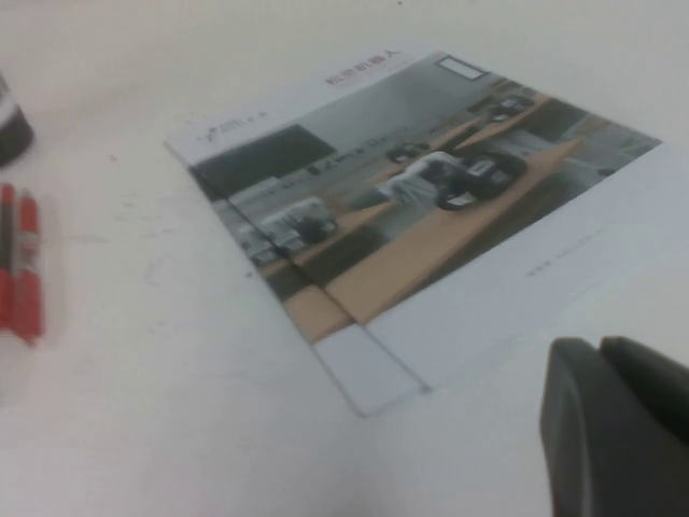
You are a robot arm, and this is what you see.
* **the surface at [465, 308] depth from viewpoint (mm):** 304
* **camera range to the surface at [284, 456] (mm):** 265
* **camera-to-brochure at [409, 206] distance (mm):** 368
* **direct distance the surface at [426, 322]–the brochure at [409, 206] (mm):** 90
